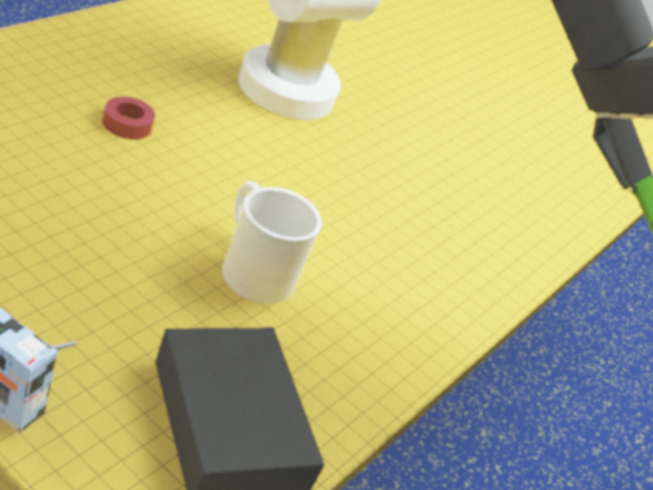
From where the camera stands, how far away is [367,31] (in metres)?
1.399

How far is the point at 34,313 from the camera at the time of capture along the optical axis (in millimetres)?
776

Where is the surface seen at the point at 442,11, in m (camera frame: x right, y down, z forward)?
(0.188, -0.381, 1.543)

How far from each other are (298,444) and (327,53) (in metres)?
0.572

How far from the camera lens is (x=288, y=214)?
0.898 meters

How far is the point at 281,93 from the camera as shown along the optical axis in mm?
1120

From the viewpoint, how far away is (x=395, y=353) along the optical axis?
0.887 metres

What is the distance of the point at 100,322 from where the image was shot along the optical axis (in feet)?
2.602

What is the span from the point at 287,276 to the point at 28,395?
0.285m

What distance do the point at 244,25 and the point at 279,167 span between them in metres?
0.323

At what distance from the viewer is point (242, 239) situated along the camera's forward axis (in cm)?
85.0

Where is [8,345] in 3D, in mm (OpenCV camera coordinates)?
(-227, 72, 648)

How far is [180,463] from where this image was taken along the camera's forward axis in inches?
27.85
